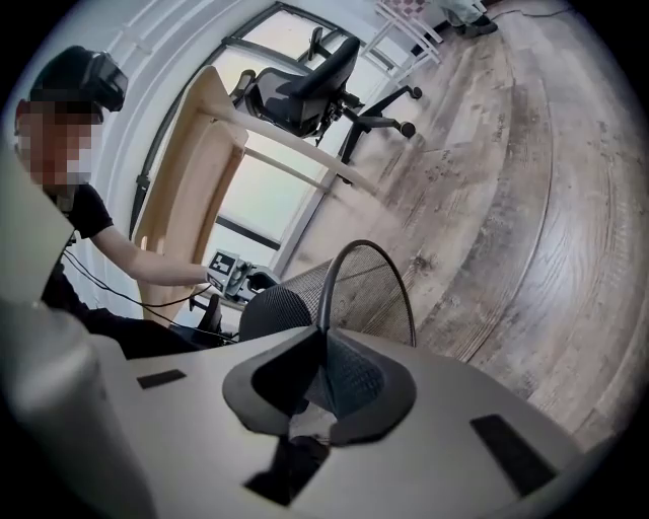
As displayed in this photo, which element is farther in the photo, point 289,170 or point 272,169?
point 272,169

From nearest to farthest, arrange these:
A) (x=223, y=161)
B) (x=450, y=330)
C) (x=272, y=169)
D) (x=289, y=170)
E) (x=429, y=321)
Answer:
(x=450, y=330), (x=429, y=321), (x=223, y=161), (x=289, y=170), (x=272, y=169)

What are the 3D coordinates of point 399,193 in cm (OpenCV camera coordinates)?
(22.8, -20.0, 42.4)

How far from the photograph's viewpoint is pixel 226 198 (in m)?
1.271

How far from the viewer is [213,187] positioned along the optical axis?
0.811 meters

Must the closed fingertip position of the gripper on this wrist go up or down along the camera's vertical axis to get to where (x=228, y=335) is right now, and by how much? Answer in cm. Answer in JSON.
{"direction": "down", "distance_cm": 52.9}

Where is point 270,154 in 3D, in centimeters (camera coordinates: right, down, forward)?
(-50.8, -97.5, 124.2)

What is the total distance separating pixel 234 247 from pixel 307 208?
851mm

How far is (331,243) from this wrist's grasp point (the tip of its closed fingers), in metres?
0.609

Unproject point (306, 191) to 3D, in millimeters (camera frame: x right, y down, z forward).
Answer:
(-177, -675, 1466)

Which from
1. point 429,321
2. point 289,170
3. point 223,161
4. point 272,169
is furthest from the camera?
point 272,169

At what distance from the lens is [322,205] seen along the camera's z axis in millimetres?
1100

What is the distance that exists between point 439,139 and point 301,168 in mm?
1297

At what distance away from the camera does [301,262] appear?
976 millimetres

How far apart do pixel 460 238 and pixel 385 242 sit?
7.57 inches

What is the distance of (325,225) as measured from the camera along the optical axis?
88.1 centimetres

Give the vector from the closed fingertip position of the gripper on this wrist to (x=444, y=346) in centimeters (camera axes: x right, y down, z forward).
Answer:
(19.5, 8.5, 7.8)

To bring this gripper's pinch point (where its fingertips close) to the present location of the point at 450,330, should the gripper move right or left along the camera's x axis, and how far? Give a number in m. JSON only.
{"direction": "right", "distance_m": 0.204}

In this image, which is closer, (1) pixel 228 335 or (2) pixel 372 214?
(2) pixel 372 214

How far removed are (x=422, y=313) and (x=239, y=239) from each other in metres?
1.564

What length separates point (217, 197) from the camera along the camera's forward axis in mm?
886

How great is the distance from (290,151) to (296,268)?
112.5cm

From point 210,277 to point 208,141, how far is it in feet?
2.168

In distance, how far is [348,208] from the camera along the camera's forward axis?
0.700 metres

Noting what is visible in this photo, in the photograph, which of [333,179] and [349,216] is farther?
[333,179]

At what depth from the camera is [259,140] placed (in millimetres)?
1159

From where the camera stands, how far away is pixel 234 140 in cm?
68.2
